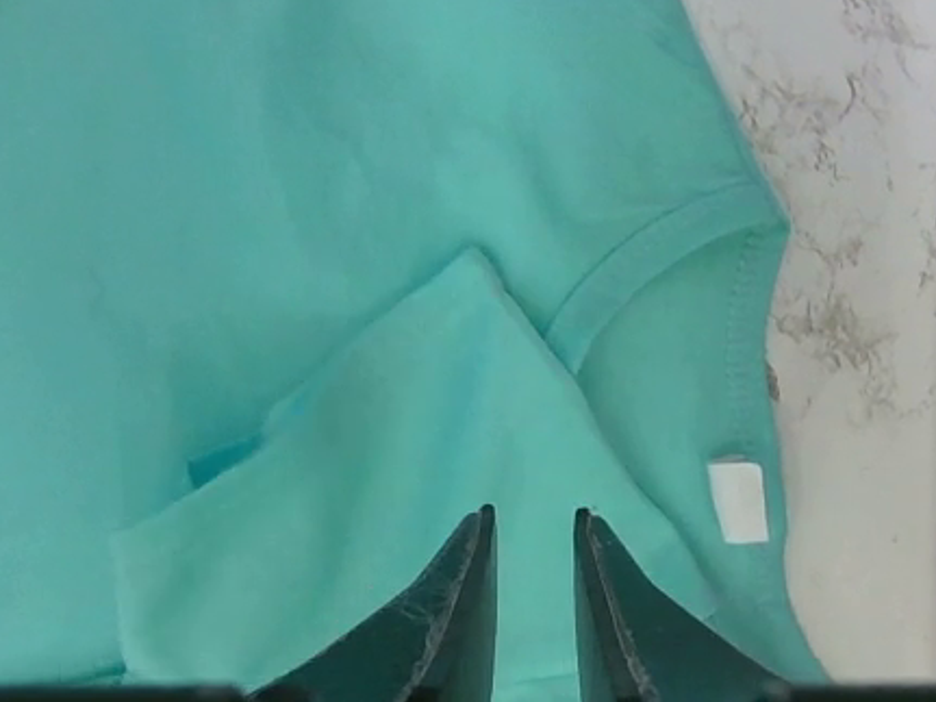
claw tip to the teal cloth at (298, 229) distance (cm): 14.7
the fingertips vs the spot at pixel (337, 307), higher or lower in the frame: lower
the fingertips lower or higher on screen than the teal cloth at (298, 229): lower
